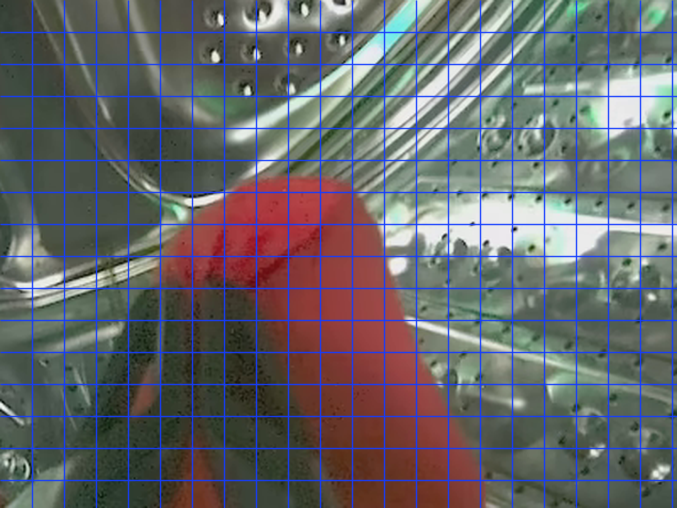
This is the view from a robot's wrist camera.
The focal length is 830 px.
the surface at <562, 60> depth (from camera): 12.4 in
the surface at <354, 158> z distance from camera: 13.8 in
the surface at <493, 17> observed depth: 13.2 in
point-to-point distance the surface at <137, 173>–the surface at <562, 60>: 6.7 in
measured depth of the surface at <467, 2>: 13.1 in
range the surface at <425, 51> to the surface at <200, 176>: 4.1 in
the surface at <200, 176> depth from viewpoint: 13.8 in
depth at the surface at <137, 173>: 13.5 in
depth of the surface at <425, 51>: 13.5 in
